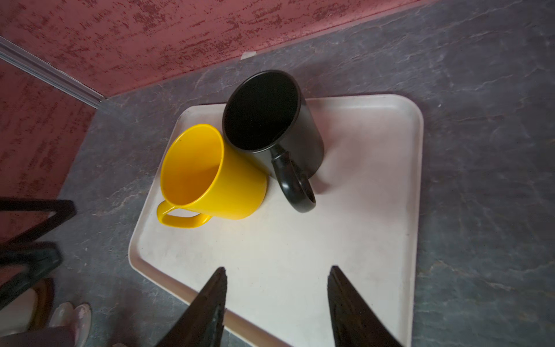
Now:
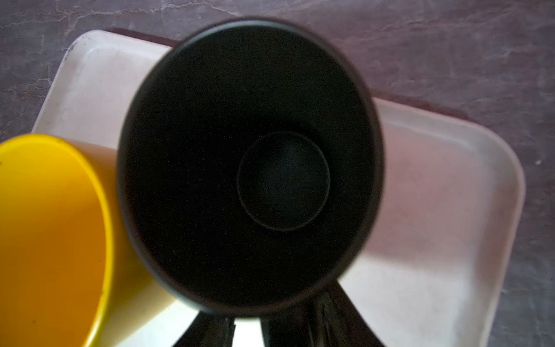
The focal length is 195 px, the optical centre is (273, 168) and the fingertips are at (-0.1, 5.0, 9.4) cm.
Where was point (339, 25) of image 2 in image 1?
[314, 70]
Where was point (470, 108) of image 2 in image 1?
[394, 89]
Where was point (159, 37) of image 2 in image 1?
[222, 102]
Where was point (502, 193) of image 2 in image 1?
[416, 124]
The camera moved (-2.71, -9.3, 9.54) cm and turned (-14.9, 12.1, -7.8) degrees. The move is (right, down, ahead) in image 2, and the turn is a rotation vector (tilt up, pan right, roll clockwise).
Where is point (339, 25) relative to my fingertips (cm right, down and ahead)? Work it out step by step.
Match in image 1: (314, 70)
Lens distortion: small
With the camera's turn undone = (314, 70) rotated by (14.9, -12.1, 7.8) degrees = (294, 5)
Disparity in x = 294 − 339 = -45 px
Pixels from centre = 294 − 273 = 21 px
Depth = (focal length × move right − pixels from centre × move ahead) / disparity = (195 × (-2.71) − 21 × 9.54) / (-45) = (-528.45 − 200.34) / (-45) = -728.79 / (-45) = 16.2 cm
Right of the camera ≈ 5.4 cm
Down from the camera ≈ -11.1 cm
From the fingertips = (right, down, depth) − fingertips = (5.4, -11.1, 16.2) − (-0.1, 5.0, 9.4) = (5.5, -16.1, 6.8) cm
Is that point where the fingertips would close? no
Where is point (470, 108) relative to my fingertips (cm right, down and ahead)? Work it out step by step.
Match in image 1: (394, 89)
Lens distortion: small
With the camera's turn undone = (394, 89) rotated by (14.9, -12.1, 7.8) degrees = (367, 51)
Disparity in x = 367 − 470 = -103 px
Pixels from centre = 367 − 273 = 94 px
Depth = (focal length × move right − pixels from centre × move ahead) / disparity = (195 × (-2.71) − 94 × 9.54) / (-103) = (-528.45 − 896.76) / (-103) = -1425.21 / (-103) = 13.8 cm
Right of the camera ≈ 14.0 cm
Down from the camera ≈ -4.0 cm
From the fingertips = (right, down, depth) − fingertips = (14.0, -4.0, 13.8) − (-0.1, 5.0, 9.4) = (14.1, -9.0, 4.4) cm
Is that point where the fingertips would close? no
